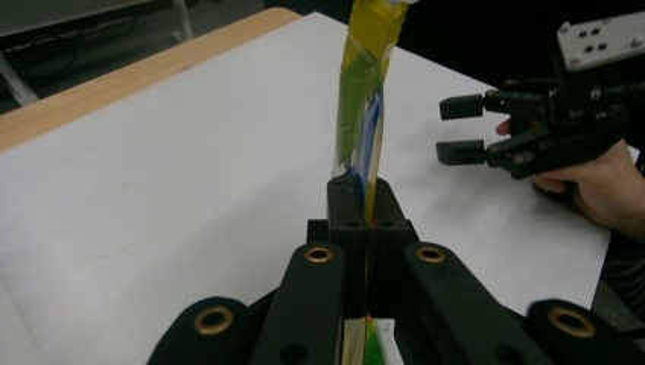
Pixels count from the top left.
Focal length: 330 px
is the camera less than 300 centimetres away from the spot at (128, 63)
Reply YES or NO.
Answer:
YES
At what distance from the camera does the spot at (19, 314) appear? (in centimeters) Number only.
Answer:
23.0
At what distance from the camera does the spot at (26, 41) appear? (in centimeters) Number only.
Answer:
148.8
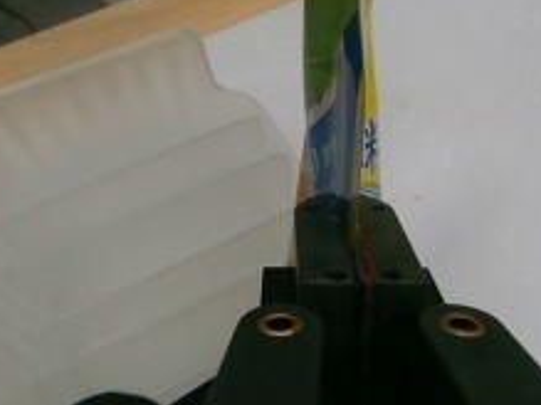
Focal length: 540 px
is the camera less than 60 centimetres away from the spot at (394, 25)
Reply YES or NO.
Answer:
YES
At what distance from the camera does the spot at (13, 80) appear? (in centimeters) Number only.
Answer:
38.7
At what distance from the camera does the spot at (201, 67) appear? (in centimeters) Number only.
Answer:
25.5
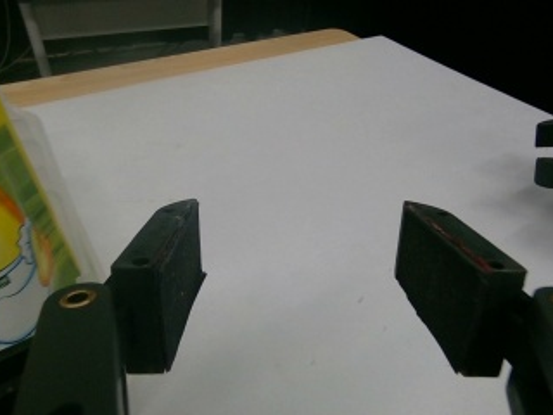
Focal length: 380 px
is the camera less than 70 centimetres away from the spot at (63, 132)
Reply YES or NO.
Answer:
YES
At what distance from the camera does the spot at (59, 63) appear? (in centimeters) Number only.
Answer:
168.4
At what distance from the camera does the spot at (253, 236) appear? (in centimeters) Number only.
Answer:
26.6
